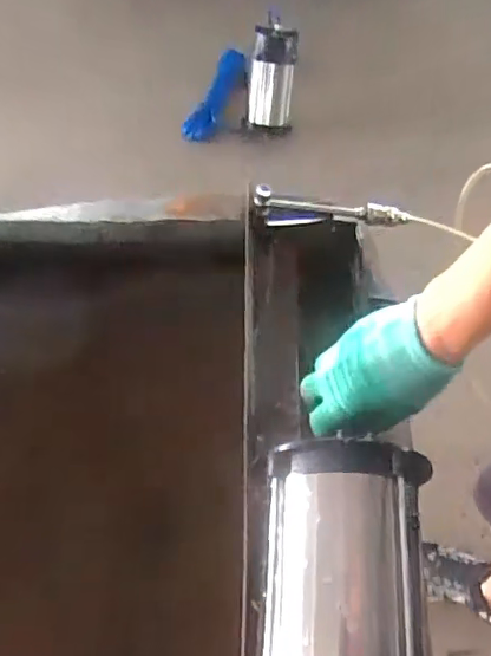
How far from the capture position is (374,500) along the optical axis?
46.4 centimetres

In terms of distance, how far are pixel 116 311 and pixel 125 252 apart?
71 mm

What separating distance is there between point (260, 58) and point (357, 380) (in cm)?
139.7

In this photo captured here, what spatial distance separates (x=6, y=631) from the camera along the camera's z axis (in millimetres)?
764

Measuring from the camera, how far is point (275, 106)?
1799 millimetres

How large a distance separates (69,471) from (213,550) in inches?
7.79

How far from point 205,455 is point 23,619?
0.897 ft

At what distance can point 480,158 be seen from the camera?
7.416ft

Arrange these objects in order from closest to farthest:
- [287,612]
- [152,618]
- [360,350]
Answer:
1. [287,612]
2. [360,350]
3. [152,618]

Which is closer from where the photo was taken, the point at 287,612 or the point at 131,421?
the point at 287,612

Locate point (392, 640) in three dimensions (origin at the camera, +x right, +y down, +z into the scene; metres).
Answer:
(0.099, 0.210, 0.423)

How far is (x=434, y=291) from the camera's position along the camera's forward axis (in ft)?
1.705

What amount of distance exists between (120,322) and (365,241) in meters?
0.308

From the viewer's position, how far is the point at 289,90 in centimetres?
180.0

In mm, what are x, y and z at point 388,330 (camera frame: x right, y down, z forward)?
(119, 3, 527)

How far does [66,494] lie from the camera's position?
0.806m

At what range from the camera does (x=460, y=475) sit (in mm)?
1350

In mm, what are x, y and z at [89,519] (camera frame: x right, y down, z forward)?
(-184, 232, 807)

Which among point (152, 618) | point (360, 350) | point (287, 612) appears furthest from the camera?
point (152, 618)

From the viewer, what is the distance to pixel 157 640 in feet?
2.540

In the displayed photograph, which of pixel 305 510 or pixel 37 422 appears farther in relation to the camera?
pixel 37 422

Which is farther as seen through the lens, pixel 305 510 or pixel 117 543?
pixel 117 543

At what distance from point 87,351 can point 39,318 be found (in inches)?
2.65
